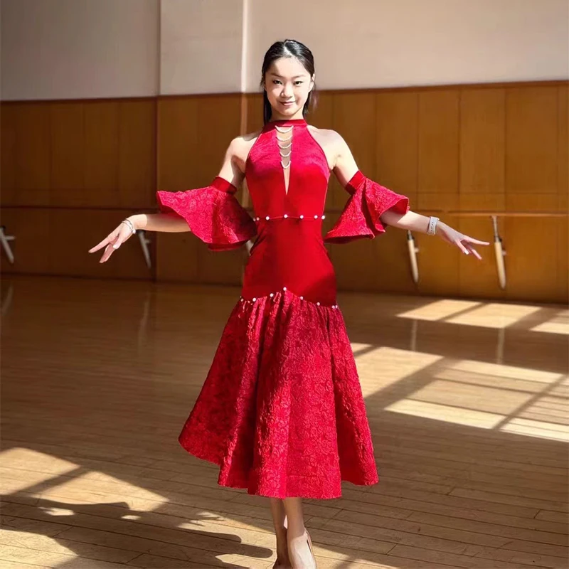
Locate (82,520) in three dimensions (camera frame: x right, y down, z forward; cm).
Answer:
(-70, 81, 315)

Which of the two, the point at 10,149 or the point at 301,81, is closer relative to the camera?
the point at 301,81

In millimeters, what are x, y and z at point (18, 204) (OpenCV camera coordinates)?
(-3761, -1130, 12906)

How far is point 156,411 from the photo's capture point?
482cm

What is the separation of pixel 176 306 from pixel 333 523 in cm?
642

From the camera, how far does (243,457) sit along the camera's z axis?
2512 millimetres

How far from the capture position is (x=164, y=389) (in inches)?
213

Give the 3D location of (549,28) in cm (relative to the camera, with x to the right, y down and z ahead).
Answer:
(279, -270, 962)

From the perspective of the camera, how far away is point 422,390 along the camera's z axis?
5.38 meters

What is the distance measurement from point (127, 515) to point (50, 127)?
10.3 metres

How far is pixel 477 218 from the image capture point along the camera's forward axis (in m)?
10.2

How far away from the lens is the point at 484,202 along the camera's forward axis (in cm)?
1017

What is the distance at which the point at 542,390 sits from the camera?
5379 millimetres

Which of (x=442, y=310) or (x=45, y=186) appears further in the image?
(x=45, y=186)

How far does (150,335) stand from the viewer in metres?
7.49

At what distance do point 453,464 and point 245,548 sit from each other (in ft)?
4.17

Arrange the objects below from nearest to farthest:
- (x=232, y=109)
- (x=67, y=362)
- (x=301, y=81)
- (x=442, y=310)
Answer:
(x=301, y=81)
(x=67, y=362)
(x=442, y=310)
(x=232, y=109)

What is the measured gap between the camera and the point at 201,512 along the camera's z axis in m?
3.24

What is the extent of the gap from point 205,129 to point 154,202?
1.20 meters

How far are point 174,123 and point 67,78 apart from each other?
1.87m

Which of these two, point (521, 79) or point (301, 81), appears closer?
point (301, 81)

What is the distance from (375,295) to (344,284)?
0.60 meters

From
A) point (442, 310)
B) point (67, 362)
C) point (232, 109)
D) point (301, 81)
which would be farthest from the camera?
point (232, 109)
